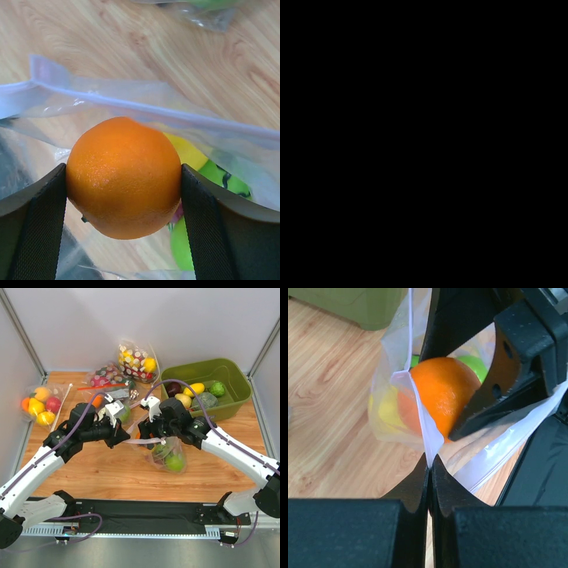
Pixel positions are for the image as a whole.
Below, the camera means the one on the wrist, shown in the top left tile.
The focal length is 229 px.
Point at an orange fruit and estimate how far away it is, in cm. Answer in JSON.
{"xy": [123, 176], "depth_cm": 11.6}
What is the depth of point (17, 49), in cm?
37.9
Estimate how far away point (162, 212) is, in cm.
12.3
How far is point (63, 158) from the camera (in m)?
0.36
